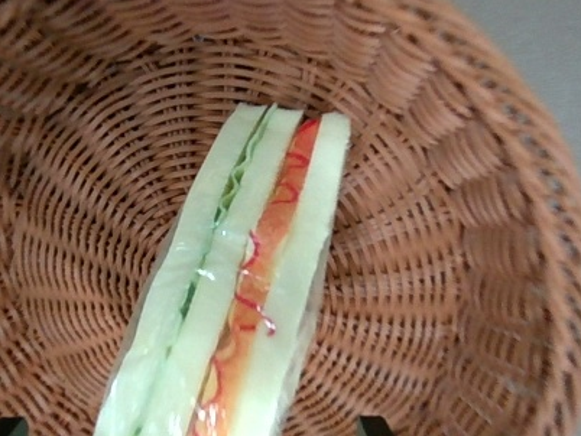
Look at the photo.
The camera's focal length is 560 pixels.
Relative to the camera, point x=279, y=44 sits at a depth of 22.6 cm.
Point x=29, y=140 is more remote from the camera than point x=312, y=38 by 3.9 cm.
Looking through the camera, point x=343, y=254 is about 24.3 cm away.
